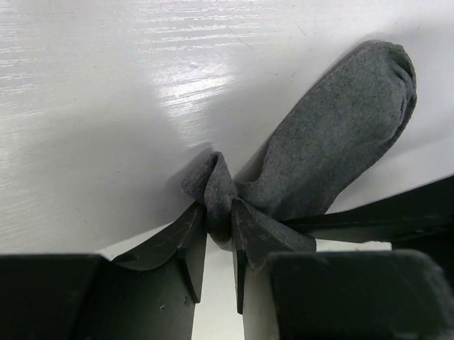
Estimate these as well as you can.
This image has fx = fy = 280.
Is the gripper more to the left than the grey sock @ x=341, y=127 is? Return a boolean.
True
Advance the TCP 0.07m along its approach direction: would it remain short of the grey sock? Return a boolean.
False
